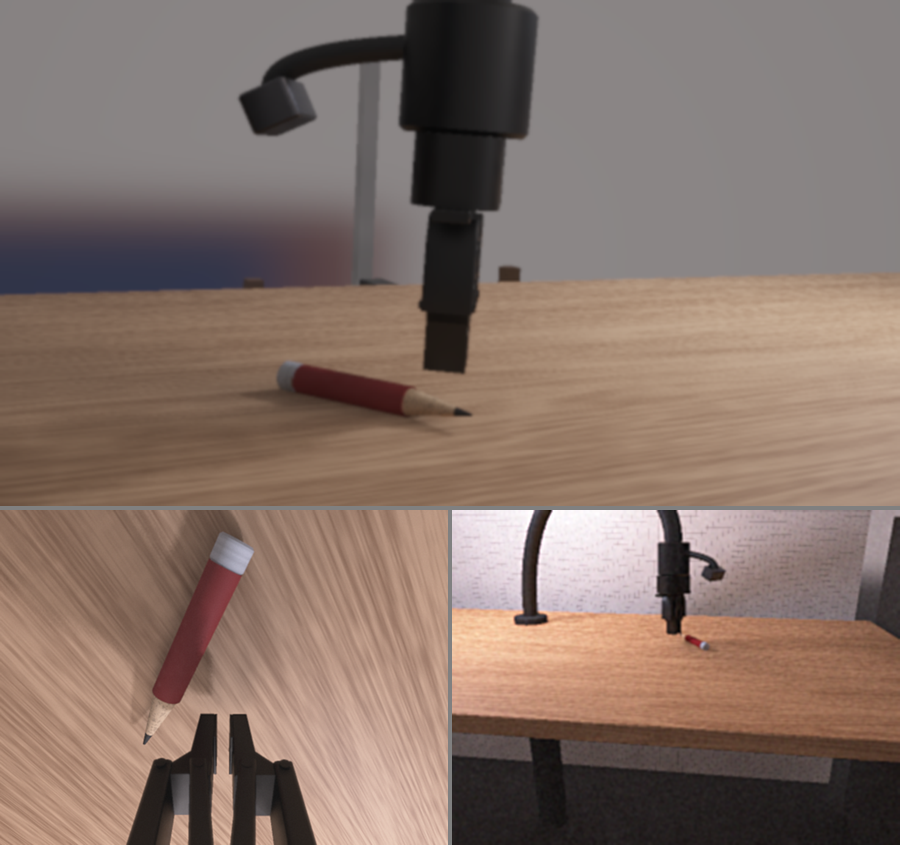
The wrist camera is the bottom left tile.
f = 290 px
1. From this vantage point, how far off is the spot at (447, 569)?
14.1 cm
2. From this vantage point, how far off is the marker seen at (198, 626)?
13.4 cm
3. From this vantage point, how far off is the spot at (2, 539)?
13.3 cm
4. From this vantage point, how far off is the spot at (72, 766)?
19.1 cm
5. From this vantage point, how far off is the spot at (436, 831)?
22.5 cm
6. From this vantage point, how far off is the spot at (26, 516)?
12.9 cm
